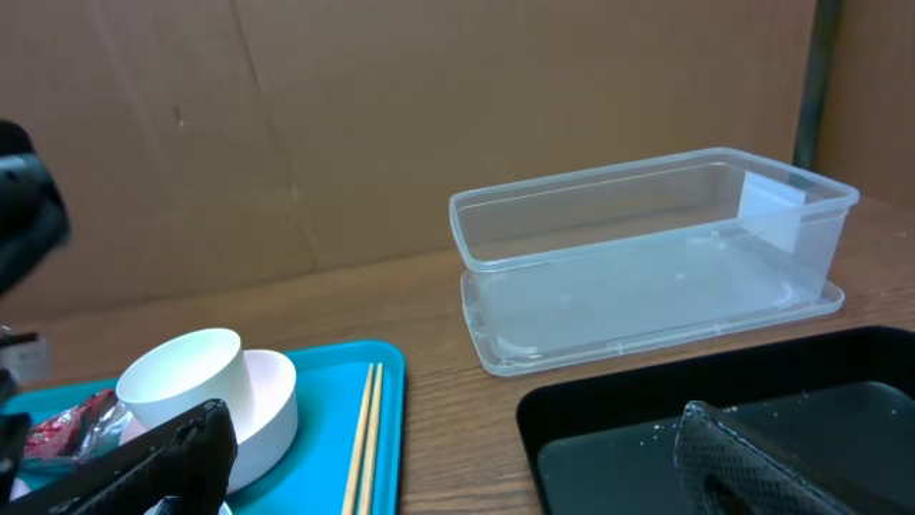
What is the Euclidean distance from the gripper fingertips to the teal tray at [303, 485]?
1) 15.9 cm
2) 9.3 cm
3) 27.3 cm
3) 27.3 cm
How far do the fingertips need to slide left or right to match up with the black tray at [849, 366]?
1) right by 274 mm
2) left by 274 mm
1) right by 274 mm
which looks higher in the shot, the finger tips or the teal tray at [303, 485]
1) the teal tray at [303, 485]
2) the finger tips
2) the finger tips
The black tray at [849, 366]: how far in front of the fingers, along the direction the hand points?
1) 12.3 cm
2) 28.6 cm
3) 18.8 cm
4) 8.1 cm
3) 18.8 cm
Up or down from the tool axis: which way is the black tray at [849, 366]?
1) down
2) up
1) down
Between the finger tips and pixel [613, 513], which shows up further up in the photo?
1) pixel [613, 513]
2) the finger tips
2) the finger tips
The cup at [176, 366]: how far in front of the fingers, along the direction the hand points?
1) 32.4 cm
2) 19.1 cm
2) 19.1 cm
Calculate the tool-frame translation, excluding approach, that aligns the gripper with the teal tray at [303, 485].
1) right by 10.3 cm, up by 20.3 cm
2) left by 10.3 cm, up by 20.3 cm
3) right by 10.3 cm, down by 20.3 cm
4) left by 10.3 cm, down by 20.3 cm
4) left by 10.3 cm, down by 20.3 cm
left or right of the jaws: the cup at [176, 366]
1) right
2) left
2) left
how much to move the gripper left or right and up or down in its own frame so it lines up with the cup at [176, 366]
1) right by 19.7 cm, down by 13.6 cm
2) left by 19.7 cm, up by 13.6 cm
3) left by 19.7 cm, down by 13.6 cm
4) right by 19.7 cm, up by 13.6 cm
3) left by 19.7 cm, down by 13.6 cm
